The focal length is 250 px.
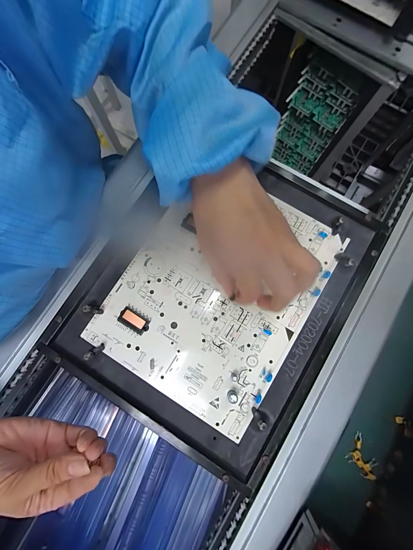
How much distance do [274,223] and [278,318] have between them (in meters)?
0.126

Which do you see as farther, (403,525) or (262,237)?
(403,525)

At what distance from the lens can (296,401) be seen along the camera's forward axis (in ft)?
0.850

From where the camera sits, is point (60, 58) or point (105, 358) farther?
point (105, 358)

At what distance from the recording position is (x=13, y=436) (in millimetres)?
223

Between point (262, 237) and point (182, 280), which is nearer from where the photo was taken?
point (262, 237)

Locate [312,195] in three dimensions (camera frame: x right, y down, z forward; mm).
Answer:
(132, -99, 306)

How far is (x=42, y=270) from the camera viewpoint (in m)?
0.224

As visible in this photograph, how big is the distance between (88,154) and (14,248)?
17.8 cm

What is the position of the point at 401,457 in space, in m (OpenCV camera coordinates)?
(0.199, 0.186, 0.251)

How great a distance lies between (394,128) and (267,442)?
1.304 m

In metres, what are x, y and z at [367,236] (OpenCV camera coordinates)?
(0.196, -0.047, 0.298)

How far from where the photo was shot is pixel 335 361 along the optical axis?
0.864 feet

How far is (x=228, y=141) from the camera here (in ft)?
0.557

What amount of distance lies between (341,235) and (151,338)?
0.260 meters

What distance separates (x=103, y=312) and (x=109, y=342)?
35 mm

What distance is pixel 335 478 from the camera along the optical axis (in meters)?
0.250

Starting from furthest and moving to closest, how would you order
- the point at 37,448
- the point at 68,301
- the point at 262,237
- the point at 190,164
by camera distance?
the point at 68,301 → the point at 37,448 → the point at 262,237 → the point at 190,164

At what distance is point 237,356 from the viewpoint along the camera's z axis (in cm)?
27.5

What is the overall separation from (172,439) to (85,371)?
117 millimetres

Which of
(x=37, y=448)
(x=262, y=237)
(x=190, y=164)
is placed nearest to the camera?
(x=190, y=164)

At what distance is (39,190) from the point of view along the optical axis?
19.0 centimetres

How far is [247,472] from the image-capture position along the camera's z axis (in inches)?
10.03
